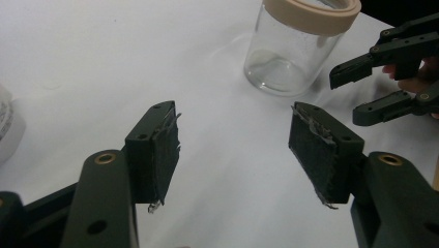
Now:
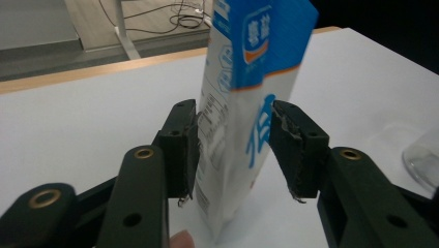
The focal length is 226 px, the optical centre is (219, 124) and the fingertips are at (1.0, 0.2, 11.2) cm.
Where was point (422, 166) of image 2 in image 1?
[263, 71]
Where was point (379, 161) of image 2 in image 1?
[218, 74]
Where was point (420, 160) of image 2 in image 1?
[261, 65]
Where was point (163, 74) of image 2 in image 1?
out of view
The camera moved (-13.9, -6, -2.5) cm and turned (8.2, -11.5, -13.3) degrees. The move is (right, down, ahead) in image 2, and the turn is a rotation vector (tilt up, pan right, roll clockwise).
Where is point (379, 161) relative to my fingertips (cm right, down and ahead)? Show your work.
Same point in image 1: (218, 74)
Lens distortion: small
With the camera's turn undone = (218, 74) rotated by (-8.2, 11.5, 13.3) degrees = (271, 113)
Disparity in x = 271 - 379 = -108 px
Pixels from centre = 271 - 219 = 52 px
Depth = (focal length × move right - pixels from centre × move ahead) / disparity = (226 × (-13.9) - 52 × (-2.5)) / (-108) = (-3141.4 - (-130)) / (-108) = -3011.4 / (-108) = 27.9 cm
Right of the camera ≈ 20.0 cm
Down from the camera ≈ 4.7 cm
Offset = (right, down, depth) - fingertips = (20.0, 4.7, 27.9) - (1.0, 0.2, 11.2) = (19.0, 4.5, 16.7) cm
Between the fingers? no
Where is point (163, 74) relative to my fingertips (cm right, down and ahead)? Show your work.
Same point in image 1: out of view, so can't triangulate
Estimated depth ≈ 32.9 cm
Right of the camera ≈ -8.3 cm
Down from the camera ≈ -7.2 cm
Offset = (right, down, depth) - fingertips = (-8.3, -7.2, 32.9) - (1.0, 0.2, 11.2) = (-9.3, -7.4, 21.7) cm
Between the fingers? no
